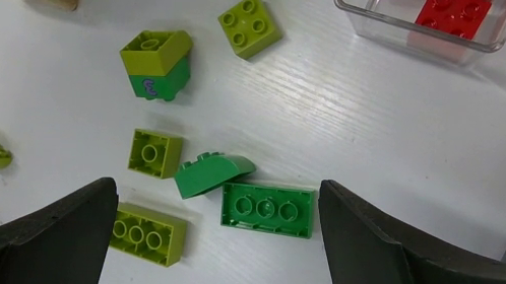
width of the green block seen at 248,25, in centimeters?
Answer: 3.2 cm.
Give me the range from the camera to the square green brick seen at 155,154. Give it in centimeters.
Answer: 29.4 cm.
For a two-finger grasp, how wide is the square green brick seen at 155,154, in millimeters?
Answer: 37 mm.
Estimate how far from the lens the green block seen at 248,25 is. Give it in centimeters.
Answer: 27.0 cm.
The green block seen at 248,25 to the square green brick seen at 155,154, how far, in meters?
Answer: 0.113 m.
